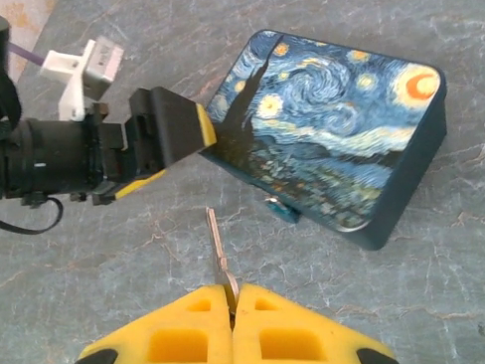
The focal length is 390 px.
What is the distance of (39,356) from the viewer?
0.44m

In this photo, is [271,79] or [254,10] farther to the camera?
[254,10]

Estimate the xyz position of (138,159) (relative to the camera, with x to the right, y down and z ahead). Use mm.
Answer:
(-71, -15, 264)

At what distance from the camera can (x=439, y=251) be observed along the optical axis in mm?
290

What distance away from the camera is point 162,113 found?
0.28 metres

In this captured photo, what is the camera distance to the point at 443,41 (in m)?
0.34

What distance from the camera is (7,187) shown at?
0.26m

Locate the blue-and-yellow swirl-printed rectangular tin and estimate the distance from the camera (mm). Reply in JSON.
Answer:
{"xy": [340, 123], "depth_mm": 282}

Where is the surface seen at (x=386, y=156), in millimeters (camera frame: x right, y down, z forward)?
(96, -17, 260)

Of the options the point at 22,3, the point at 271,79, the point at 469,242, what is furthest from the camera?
the point at 22,3

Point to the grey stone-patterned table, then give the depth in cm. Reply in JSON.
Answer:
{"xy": [469, 251], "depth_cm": 28.1}

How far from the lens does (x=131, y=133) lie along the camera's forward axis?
27.3 cm

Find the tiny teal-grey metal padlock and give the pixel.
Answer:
(282, 211)

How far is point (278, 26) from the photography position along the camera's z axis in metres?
0.44

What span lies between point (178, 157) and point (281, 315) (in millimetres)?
209

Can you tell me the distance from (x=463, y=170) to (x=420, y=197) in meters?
0.04

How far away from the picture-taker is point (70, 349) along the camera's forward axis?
420 mm

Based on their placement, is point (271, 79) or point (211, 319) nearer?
point (211, 319)

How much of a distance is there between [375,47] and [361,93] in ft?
0.40

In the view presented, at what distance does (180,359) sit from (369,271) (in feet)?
0.85

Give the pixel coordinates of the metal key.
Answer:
(219, 247)
